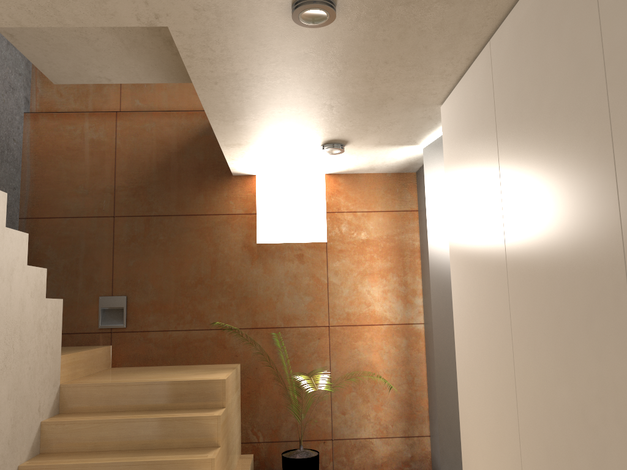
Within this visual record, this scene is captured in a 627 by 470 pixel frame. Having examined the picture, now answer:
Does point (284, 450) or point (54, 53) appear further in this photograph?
point (284, 450)

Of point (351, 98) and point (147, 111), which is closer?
point (351, 98)

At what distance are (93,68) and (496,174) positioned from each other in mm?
2421

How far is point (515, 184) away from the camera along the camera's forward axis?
2.15 metres

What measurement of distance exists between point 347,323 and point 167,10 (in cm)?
307

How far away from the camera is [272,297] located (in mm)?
4578

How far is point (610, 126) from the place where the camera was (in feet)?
4.95

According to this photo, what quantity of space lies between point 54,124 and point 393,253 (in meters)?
3.14

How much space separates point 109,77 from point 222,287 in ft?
6.31

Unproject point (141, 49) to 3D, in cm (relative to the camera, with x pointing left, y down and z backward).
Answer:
(97, -104, -304)

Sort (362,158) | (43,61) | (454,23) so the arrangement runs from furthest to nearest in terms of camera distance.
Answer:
(362,158) > (43,61) > (454,23)

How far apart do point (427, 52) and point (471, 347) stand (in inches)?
57.1

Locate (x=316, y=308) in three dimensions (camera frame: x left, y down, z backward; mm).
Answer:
(-23, 617, -4580)

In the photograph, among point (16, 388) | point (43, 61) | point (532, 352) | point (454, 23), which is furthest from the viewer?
point (43, 61)

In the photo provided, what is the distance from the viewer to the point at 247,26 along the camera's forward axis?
7.37ft

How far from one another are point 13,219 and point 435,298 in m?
3.46

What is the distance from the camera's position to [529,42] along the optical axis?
2002mm

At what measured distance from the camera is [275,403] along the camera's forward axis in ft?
14.6

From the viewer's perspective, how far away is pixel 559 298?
182 centimetres

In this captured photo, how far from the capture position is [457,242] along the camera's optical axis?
9.54 ft

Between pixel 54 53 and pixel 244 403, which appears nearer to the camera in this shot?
pixel 54 53

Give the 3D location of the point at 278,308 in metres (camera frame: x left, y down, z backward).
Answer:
(0.30, 0.62, -4.57)

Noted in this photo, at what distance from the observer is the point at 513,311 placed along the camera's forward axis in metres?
2.20
